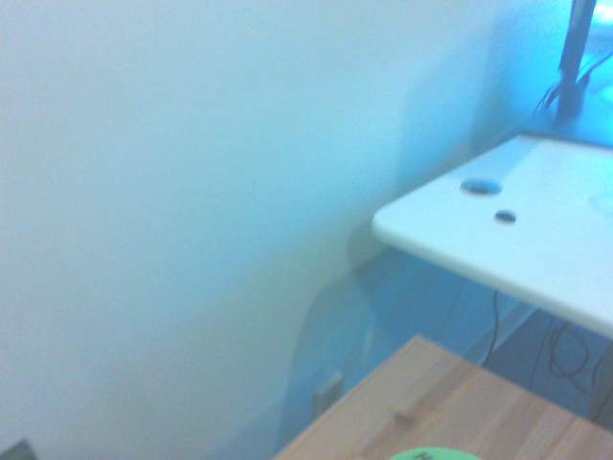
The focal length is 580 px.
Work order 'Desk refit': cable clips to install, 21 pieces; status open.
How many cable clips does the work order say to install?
The work order says to install 21 pieces.

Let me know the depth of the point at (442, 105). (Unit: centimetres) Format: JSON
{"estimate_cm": 114.2}

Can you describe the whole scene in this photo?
A white desk with rounded corners and two holes in its top stands beside a pale wall, with cables hanging underneath it. In the foreground is the corner of a wooden surface with part of a green object at the bottom edge. The picture is blurry and has a bluish tint toward the right.

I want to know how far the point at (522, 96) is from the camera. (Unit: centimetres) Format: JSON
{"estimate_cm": 140.5}

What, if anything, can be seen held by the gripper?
Nothing that can be seen

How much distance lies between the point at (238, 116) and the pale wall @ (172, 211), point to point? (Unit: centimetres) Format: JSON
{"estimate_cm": 15.2}

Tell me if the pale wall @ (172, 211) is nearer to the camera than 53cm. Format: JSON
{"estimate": false}

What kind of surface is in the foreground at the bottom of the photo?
A light wooden tabletop

